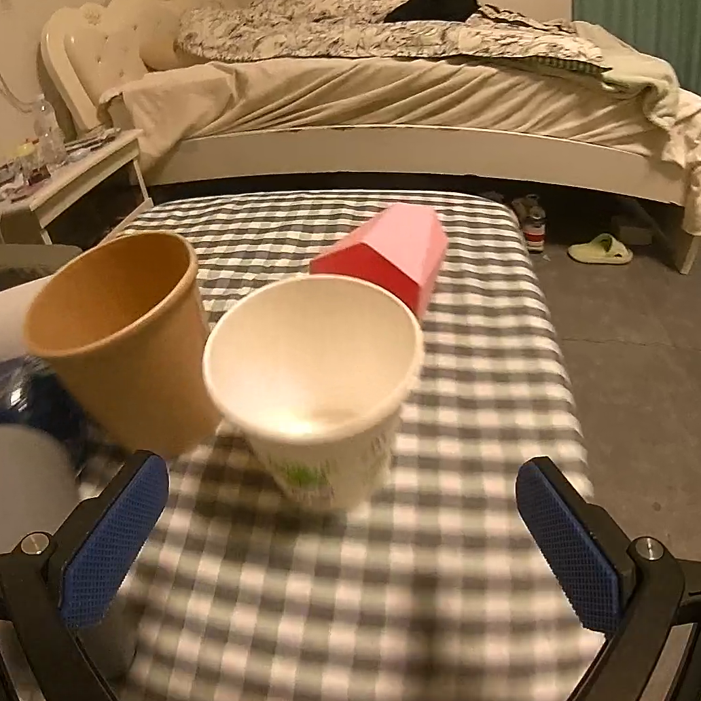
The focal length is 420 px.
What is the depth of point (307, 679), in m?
0.117
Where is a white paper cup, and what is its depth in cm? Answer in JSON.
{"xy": [314, 375], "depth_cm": 16.7}
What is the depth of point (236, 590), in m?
0.146
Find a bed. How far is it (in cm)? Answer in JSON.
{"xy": [413, 103], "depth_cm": 96.4}
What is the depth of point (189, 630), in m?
0.131
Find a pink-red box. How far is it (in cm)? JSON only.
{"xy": [386, 256], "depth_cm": 20.0}
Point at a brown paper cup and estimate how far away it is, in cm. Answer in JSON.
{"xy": [128, 341], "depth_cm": 13.8}
